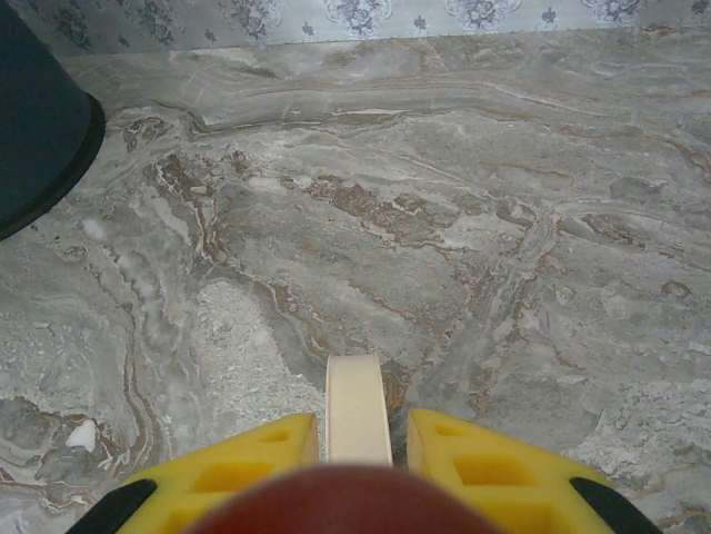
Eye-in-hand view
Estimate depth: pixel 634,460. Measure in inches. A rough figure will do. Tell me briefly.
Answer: Approximately 8 in.
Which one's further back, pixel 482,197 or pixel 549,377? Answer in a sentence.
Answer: Pixel 482,197 is farther.
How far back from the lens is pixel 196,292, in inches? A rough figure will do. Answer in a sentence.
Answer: The depth is 12 in.
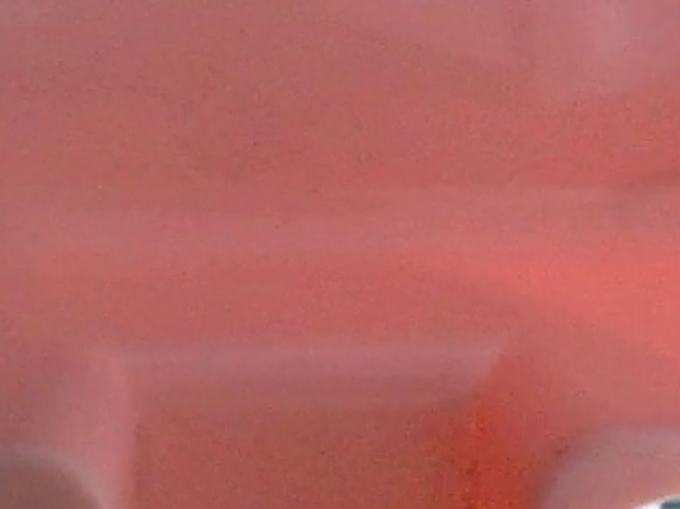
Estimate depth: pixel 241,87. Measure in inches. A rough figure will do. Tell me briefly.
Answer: Approximately 3 in.
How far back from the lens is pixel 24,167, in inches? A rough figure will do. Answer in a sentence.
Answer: The depth is 3 in.
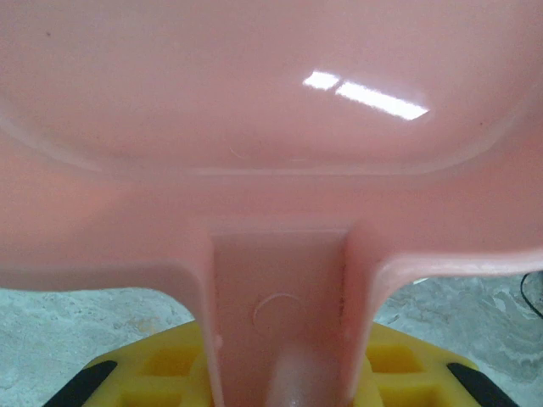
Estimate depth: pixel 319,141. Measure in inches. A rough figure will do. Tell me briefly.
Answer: Approximately 3 in.
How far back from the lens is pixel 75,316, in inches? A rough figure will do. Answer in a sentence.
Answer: The depth is 12 in.
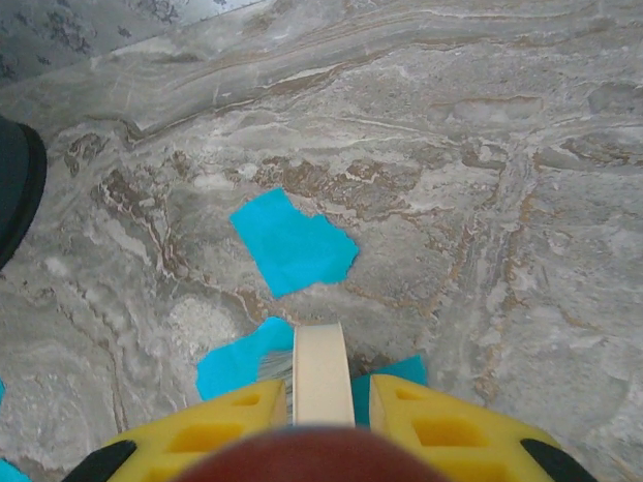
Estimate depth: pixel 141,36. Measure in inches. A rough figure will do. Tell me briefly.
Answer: Approximately 17 in.
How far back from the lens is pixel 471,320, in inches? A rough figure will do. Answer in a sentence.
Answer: The depth is 8 in.
